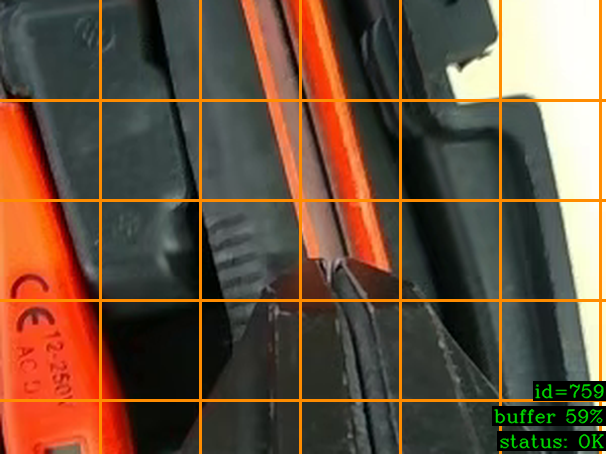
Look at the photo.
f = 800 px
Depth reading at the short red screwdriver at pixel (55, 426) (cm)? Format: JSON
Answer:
{"answer_cm": 10.1}
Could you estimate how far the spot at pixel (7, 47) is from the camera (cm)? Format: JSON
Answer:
{"answer_cm": 11.1}
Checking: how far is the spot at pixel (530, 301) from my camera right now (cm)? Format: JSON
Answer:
{"answer_cm": 11.7}
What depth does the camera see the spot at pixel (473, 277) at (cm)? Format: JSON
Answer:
{"answer_cm": 11.7}
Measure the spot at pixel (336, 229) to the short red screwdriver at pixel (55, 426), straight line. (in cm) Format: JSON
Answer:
{"answer_cm": 4.8}
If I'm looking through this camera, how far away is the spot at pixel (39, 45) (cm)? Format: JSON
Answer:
{"answer_cm": 10.9}
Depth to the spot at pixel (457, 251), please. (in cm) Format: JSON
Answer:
{"answer_cm": 11.8}
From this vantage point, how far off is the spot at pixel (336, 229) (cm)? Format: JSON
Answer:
{"answer_cm": 11.7}
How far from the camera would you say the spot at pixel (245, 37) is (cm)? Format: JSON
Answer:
{"answer_cm": 11.1}
